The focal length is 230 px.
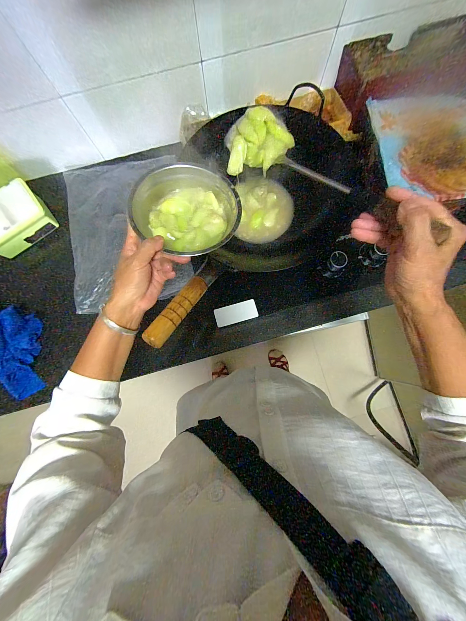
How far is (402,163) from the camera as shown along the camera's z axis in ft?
1.65

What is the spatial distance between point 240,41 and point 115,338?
63.4 centimetres

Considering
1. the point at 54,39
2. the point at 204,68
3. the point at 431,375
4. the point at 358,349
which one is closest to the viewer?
the point at 431,375

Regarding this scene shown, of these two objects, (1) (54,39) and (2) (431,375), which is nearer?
(2) (431,375)

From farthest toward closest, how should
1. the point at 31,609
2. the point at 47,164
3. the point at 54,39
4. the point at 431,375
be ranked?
the point at 47,164
the point at 54,39
the point at 431,375
the point at 31,609

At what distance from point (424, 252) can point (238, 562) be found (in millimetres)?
305

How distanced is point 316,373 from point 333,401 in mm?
173

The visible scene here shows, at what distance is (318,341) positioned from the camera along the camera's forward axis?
4.386ft

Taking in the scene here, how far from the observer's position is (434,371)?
0.918 ft

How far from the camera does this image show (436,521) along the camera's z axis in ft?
0.57

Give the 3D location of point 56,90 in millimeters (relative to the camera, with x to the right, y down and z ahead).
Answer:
(-362, -451, 468)

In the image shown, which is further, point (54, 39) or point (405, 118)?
point (405, 118)

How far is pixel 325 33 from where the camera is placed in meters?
0.49

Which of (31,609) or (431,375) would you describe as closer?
(31,609)

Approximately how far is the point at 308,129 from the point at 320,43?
205 mm

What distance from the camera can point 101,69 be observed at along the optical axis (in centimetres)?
46.9

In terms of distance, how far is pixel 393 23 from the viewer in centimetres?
50.7

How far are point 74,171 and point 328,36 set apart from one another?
27.14 inches

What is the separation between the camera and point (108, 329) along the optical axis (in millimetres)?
301

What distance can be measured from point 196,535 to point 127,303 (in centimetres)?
24.6

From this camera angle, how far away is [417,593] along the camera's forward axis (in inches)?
5.59

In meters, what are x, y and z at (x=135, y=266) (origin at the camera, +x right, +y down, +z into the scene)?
(-0.127, -0.058, 0.297)

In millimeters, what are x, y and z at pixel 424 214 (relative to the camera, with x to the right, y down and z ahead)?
(191, -96, 227)
